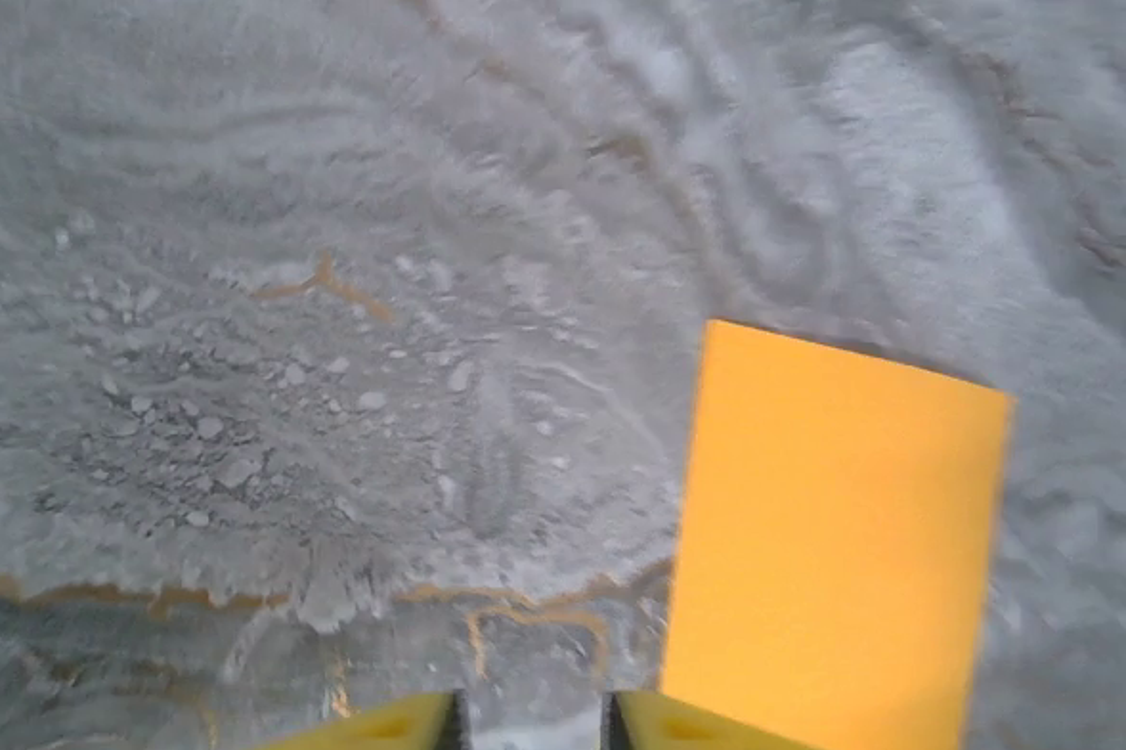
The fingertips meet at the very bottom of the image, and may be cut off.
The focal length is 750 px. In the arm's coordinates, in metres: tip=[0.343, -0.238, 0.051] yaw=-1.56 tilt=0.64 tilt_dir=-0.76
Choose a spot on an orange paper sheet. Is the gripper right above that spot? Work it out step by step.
Orange paper sheet: pixel (844, 496)
Spot straight below the gripper: (431, 659)
Offset right in the picture: about 0.097 m
Offset up in the picture: about 0.024 m
Picture right, in the arm's axes = (cos(yaw), sin(yaw)) = (cos(-1.56), sin(-1.56)) = (0.011, -1.000)
Picture up, in the arm's axes = (-sin(yaw), cos(yaw)) = (1.000, 0.011)
Move = offset right * picture right + offset up * picture up = 0.097 * (0.011, -1.000) + 0.024 * (1.000, 0.011) = (0.025, -0.097) m
Target = tip + move = (0.343, -0.238) + (0.025, -0.097) = (0.368, -0.335) m
Distance to move = sqrt(0.025^2 + (-0.097)^2) = 0.100 m
Lined up (within 0.02 m)? 0.100 >= 0.02, so no
